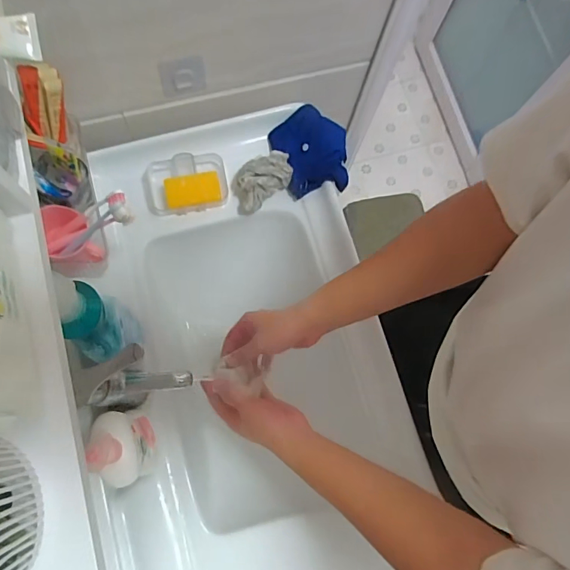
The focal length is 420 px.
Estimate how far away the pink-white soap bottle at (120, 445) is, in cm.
55.8
